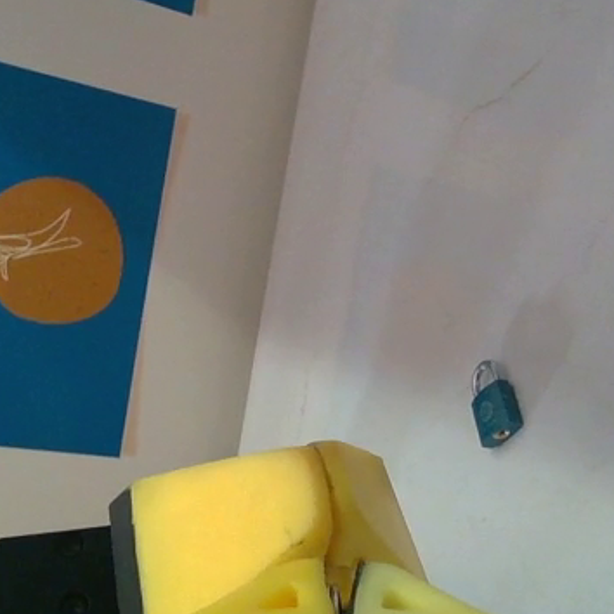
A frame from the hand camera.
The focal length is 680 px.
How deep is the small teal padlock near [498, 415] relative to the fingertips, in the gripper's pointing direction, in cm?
20.6
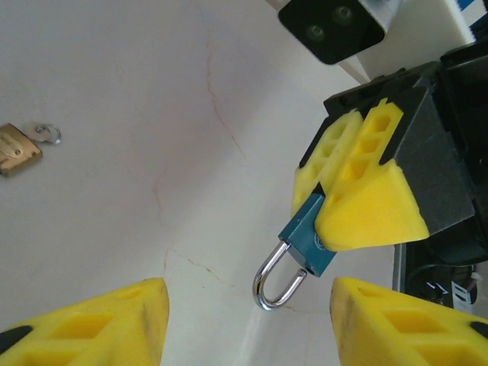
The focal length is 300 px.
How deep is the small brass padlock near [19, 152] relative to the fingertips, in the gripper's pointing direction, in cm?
10.9
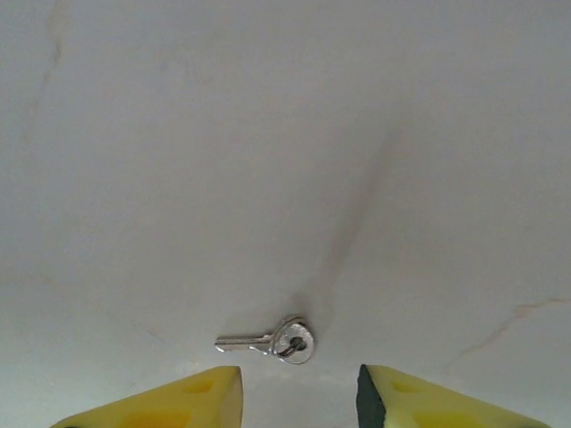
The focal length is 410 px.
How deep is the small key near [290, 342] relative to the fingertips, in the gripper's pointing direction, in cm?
3.6
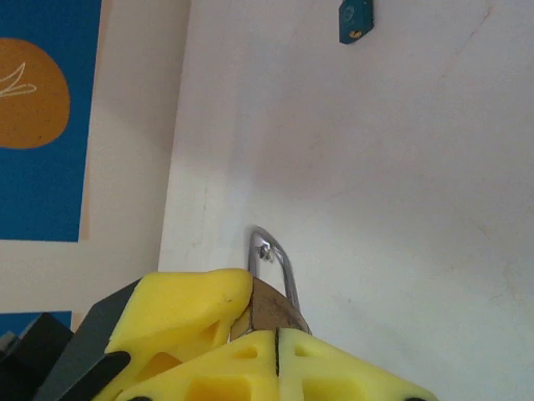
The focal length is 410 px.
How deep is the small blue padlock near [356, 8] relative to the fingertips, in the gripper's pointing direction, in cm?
21.4
